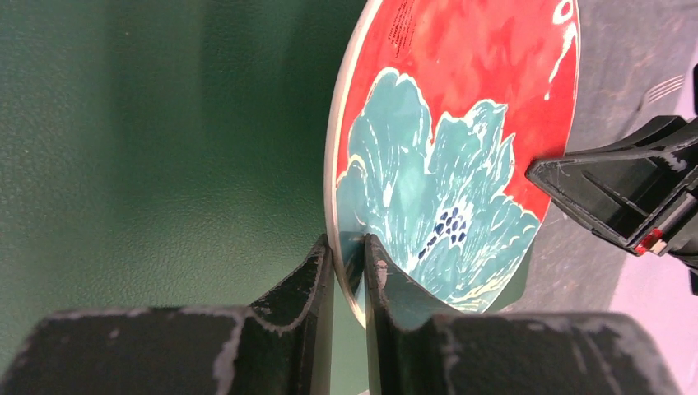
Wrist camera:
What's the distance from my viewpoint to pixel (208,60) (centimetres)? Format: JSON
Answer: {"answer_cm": 14.6}
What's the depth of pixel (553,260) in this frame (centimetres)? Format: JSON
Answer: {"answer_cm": 43.5}
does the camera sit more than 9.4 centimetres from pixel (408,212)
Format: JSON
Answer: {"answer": true}
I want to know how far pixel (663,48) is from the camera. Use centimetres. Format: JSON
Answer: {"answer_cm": 48.4}
